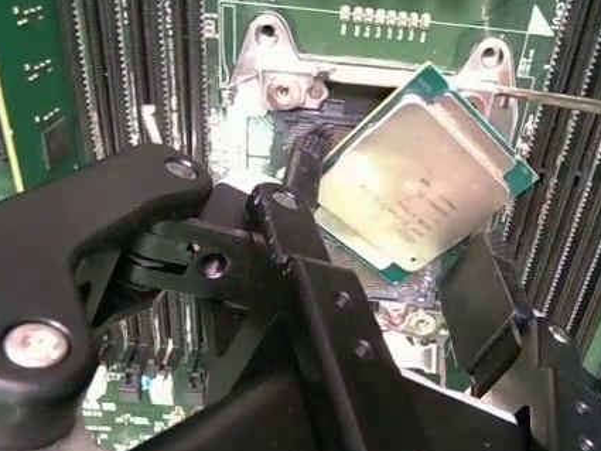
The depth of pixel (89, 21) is 13.8 centimetres.
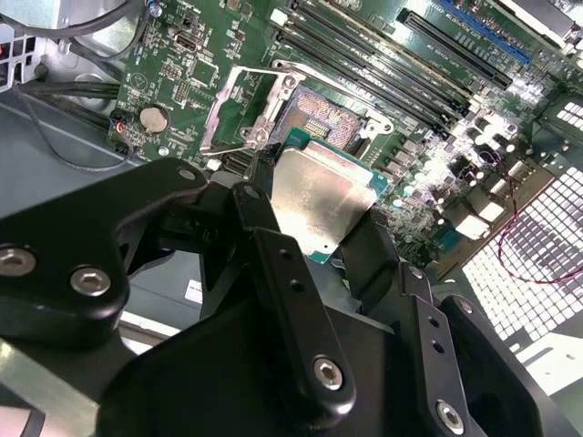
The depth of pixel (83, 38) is 25.9 centimetres.
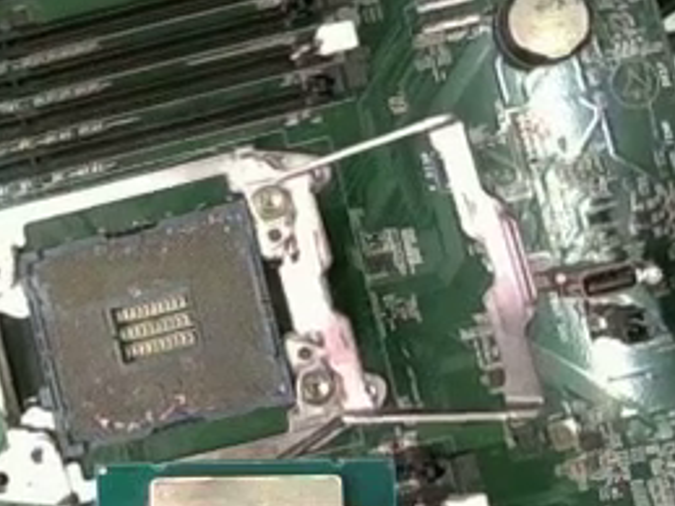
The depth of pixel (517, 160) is 26.9 centimetres.
